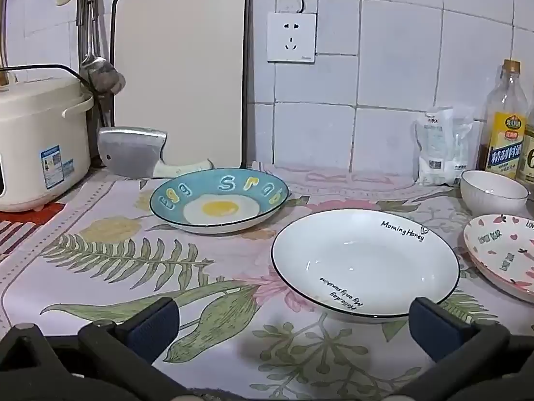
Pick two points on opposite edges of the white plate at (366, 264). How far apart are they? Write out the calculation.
Real size ≈ 19.9 cm
Opposite edges: (273, 241), (456, 284)
Apparent size = √((456 - 273)² + (284 - 241)²) = 188 px
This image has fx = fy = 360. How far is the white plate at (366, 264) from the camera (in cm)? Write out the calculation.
Depth = focal length · real size / apparent size = 360 · 19.9 / 188 = 38.1 cm
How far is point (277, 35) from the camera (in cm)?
58.6
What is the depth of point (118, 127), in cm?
64.2
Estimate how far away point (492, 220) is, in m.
0.459
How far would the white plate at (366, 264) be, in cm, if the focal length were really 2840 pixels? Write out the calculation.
Depth = focal length · real size / apparent size = 2840 · 19.9 / 188 = 300.6 cm
